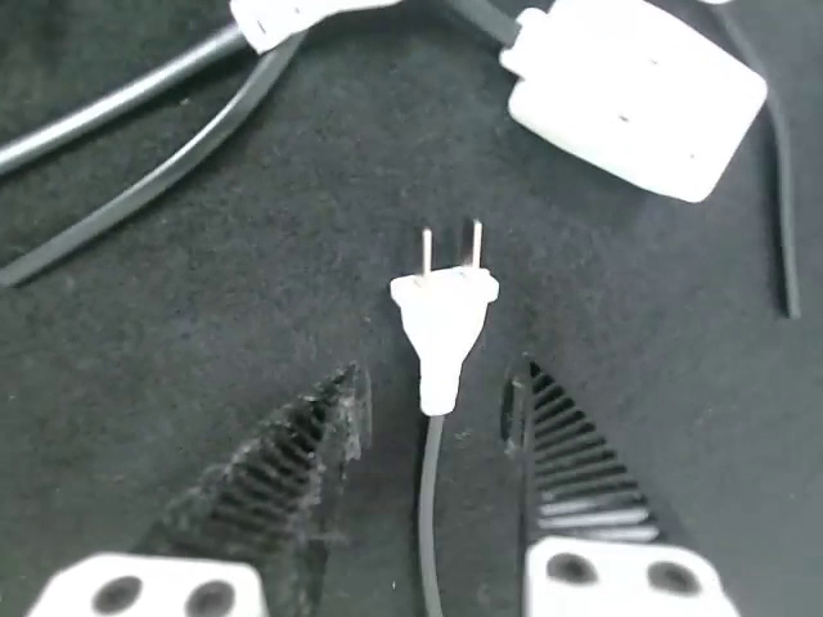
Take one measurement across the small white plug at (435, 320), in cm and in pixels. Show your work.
Actual size ≈ 2.2 cm
Edges: (404, 329), (486, 308)
Size in the image = √((486 - 404)² + (329 - 308)²) = 85 px
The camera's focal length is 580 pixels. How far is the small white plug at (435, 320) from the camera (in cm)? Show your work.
Distance = focal length · actual size / size in the image = 580 · 2.2 / 85 = 15.0 cm
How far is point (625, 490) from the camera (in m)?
0.090
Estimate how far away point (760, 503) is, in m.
0.241
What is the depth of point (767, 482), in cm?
23.7
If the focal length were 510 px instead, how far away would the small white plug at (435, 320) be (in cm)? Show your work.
Distance = focal length · actual size / size in the image = 510 · 2.2 / 85 = 13.2 cm
